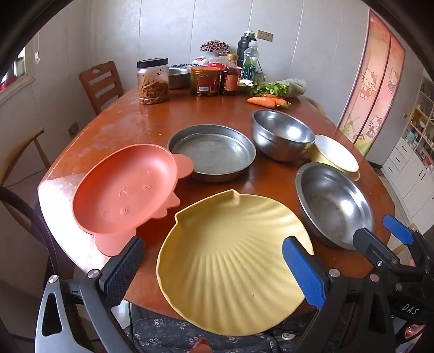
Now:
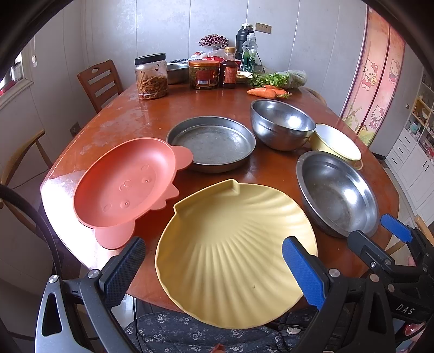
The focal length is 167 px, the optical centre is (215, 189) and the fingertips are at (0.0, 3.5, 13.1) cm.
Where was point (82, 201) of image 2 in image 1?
[81, 206]
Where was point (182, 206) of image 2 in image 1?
[183, 216]
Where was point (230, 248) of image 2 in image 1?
[230, 257]
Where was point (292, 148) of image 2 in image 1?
[291, 159]
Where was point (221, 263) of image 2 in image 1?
[221, 272]
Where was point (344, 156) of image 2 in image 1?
[342, 168]
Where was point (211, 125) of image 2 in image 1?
[212, 133]
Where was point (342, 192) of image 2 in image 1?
[339, 204]
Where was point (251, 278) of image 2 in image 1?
[250, 287]
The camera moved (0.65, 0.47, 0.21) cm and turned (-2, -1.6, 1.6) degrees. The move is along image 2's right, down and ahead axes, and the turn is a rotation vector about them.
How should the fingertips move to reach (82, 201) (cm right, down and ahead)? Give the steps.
Match in image 1: (81, 206)
Lens distortion: too large to triangulate
Estimated depth ≈ 16.4 cm
Right of the camera ≈ -17.1 cm
Down from the camera ≈ 1.6 cm
From the fingertips = (right, down, depth) − fingertips = (-17.1, 1.6, 16.4) − (0.0, 3.5, 13.1) = (-17.1, -1.9, 3.3) cm
Between the fingers? no
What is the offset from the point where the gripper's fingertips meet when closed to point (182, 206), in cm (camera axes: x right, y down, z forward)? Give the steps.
Match in image 1: (183, 216)
Lens distortion: small
Without the rotation = (183, 216) rotated by (2, 1.6, -1.6) degrees = (189, 211)
Disparity in x = 189 − 182 = 7 px, too small to triangulate
Estimated depth ≈ 16.4 cm
Right of the camera = (x − centre x) × depth ÷ focal length = (182 − 215) × 16.4 ÷ 167 = -3.2 cm
Down from the camera = (y − centre y) × depth ÷ focal length = (206 − 189) × 16.4 ÷ 167 = 1.7 cm
From the fingertips = (right, down, depth) − fingertips = (-3.2, 1.7, 16.4) − (0.0, 3.5, 13.1) = (-3.2, -1.8, 3.3) cm
Between the fingers? no
